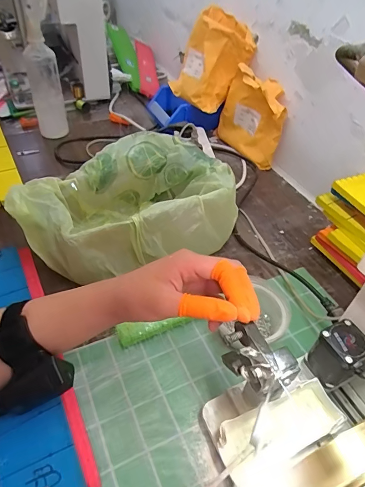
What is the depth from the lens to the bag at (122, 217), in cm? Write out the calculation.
Edge pixels: (21, 230), (235, 179)
True span across the view ≈ 34.5 cm
Span in the image = √((235 − 21)² + (230 − 179)²) = 220 px
Focal length ≈ 350 px
Depth = focal length × true span / span in the image = 350 × 34.5 / 220 = 54.9 cm
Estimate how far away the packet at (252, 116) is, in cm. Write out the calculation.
Edge pixels: (272, 79), (246, 158)
True span across the view ≈ 18.2 cm
Span in the image = √((272 − 246)² + (158 − 79)²) = 83 px
Depth = focal length × true span / span in the image = 350 × 18.2 / 83 = 76.7 cm
